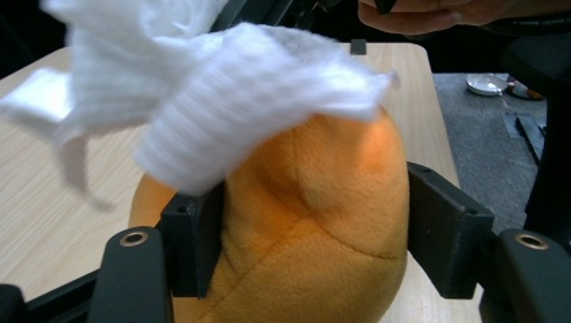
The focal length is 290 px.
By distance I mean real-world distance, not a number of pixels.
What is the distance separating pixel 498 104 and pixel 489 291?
1646mm

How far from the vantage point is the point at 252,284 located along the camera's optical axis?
0.248ft

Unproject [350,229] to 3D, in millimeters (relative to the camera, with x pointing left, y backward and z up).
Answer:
(-16, -73, -17)

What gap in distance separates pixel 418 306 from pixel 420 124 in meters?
0.16

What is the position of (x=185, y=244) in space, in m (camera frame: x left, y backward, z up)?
(0.022, -0.065, -0.019)

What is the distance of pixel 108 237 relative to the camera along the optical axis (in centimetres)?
20.5

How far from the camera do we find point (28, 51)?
1164 millimetres

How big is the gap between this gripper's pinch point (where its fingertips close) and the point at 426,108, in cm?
21.8

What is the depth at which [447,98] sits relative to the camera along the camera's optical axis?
1435mm

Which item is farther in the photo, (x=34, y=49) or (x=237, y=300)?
(x=34, y=49)

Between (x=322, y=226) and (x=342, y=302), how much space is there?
20 millimetres

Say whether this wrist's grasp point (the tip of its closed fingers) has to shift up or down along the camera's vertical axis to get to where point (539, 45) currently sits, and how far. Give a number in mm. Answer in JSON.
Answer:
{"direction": "up", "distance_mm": 113}

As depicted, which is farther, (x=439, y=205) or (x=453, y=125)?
(x=453, y=125)

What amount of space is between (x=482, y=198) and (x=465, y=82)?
804 mm

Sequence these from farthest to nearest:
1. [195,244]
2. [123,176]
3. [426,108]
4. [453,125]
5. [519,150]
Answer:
[453,125], [519,150], [426,108], [123,176], [195,244]

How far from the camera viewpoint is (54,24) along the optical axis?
1139 millimetres

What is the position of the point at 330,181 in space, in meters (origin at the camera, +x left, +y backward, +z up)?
(-0.011, -0.072, -0.005)

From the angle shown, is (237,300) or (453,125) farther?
(453,125)

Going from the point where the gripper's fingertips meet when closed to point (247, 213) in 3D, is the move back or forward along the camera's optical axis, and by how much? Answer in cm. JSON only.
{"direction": "back", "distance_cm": 3.6}

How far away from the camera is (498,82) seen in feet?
4.73

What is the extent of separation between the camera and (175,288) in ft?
0.22

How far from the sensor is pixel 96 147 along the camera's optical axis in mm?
285

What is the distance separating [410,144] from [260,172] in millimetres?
203

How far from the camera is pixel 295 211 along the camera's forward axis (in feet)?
0.25

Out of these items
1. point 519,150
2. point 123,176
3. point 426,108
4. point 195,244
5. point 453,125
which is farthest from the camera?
point 453,125

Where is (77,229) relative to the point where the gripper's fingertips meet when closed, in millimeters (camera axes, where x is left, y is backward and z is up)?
(162, -100, -42)
